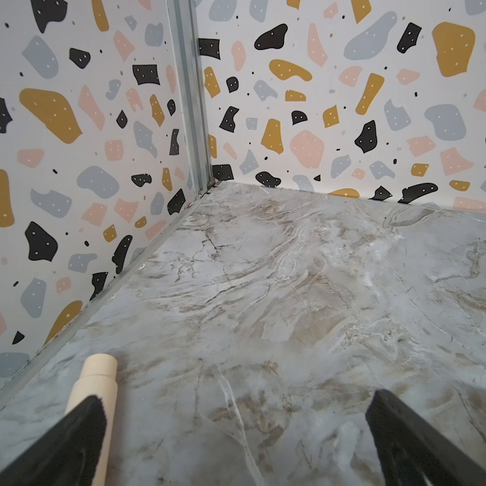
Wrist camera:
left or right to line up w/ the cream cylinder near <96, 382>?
I'm going with left.
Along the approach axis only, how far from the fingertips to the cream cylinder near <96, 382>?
About 7.6 cm, forward only.
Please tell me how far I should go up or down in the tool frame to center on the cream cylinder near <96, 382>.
It's 7.6 cm down.
